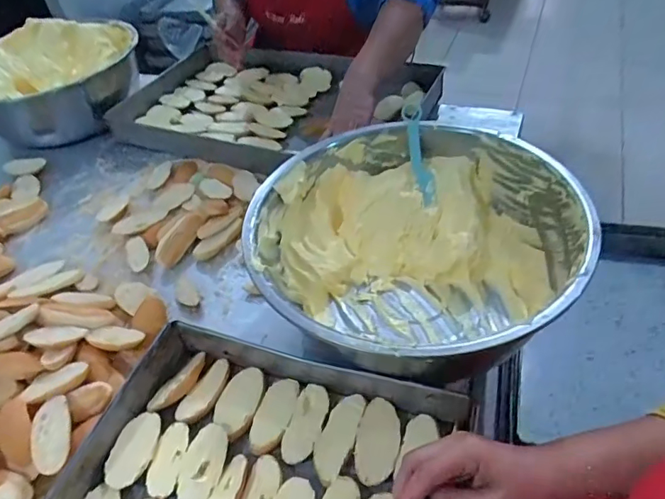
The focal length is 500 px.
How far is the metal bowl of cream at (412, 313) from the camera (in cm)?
61.8
